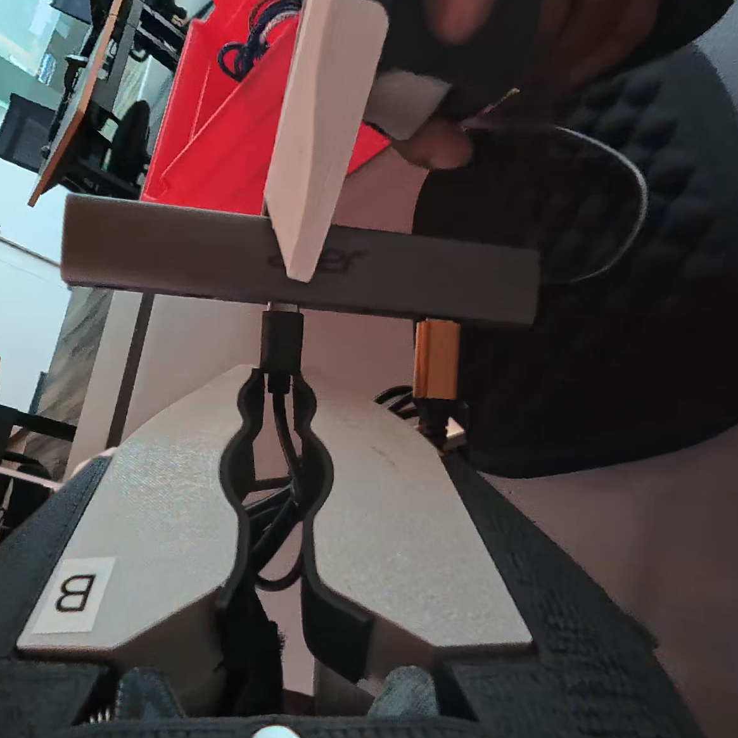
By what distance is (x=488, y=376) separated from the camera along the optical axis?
0.217 m

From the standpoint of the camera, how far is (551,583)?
7.7cm

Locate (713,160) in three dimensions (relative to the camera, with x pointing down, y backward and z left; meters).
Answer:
(-0.065, -0.194, -0.107)

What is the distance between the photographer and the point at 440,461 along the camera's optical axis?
10.4 centimetres

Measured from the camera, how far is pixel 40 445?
3682 mm

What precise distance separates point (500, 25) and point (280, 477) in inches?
9.71

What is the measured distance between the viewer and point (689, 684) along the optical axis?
153 mm

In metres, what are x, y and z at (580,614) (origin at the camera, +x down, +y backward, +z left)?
(0.034, -0.073, -0.028)

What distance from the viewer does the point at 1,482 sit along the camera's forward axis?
4.820 ft

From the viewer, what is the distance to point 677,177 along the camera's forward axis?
7.76 inches

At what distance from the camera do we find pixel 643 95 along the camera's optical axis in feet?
0.721

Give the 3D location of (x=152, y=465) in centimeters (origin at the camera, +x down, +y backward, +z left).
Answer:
(1.9, -9.1, 4.2)

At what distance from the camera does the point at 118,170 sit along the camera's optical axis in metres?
2.698
